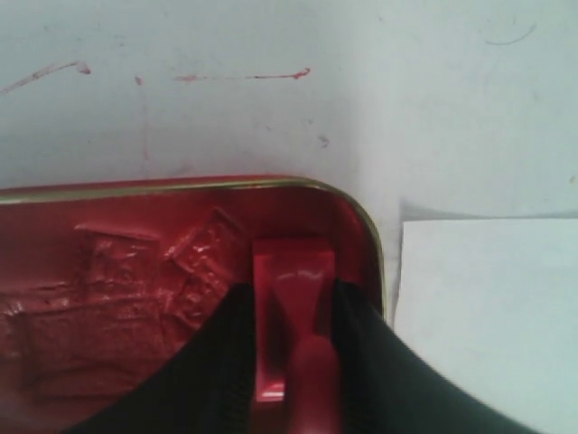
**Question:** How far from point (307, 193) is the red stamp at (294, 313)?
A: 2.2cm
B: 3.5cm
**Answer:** B: 3.5cm

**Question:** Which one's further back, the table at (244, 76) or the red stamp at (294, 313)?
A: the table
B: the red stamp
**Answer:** A: the table

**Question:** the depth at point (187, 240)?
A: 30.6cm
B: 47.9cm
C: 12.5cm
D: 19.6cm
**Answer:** C: 12.5cm

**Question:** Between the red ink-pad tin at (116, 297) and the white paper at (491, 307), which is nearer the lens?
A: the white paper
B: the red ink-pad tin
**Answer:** B: the red ink-pad tin

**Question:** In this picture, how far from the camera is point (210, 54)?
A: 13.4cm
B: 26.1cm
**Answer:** A: 13.4cm

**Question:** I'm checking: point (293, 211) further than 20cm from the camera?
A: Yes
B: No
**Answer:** B: No

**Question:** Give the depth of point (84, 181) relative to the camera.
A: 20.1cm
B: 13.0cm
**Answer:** B: 13.0cm

